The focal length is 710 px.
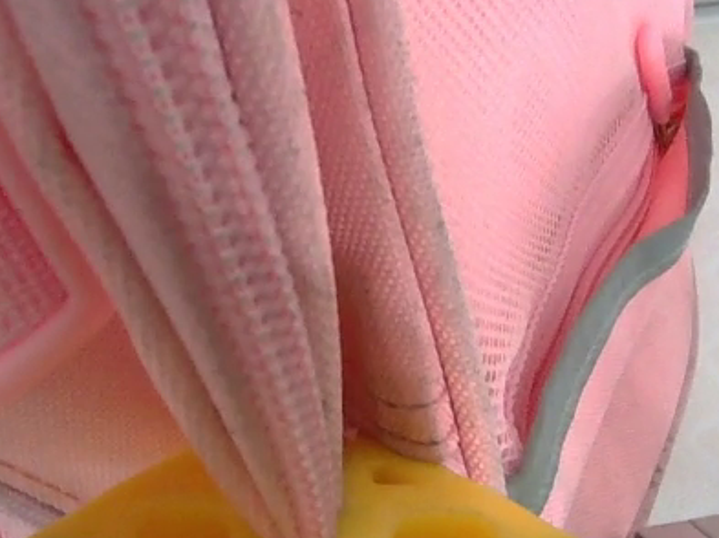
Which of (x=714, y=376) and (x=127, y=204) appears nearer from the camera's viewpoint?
(x=127, y=204)

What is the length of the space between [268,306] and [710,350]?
1.948 feet

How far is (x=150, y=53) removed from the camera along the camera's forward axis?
5.0cm

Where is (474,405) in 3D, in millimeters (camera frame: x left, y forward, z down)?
(-13, 85, 16)

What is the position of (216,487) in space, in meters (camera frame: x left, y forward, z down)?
(0.015, 0.075, 0.023)

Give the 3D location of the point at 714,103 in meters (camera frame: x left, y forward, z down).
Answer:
(-0.294, 0.611, -0.138)

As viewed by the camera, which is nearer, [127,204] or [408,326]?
[127,204]

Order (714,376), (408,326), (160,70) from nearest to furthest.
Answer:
(160,70) < (408,326) < (714,376)

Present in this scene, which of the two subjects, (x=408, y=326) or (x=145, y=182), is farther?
(x=408, y=326)

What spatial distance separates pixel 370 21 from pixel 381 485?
0.047m

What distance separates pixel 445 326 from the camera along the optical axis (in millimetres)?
79

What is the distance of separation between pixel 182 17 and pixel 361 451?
0.055m

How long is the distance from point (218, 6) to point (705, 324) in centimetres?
60.5

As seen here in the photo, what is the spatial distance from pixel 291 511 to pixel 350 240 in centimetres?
2.7

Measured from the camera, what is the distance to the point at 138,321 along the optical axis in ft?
0.198

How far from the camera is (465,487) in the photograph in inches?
3.07

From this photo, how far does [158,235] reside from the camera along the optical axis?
2.19 inches

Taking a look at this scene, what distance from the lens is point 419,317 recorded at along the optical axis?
77 millimetres

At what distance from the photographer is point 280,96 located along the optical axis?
0.057 metres

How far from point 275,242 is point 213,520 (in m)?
0.030

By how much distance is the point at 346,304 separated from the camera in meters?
0.076

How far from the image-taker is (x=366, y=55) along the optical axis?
0.223 ft

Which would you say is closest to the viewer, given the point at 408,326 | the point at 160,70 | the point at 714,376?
the point at 160,70
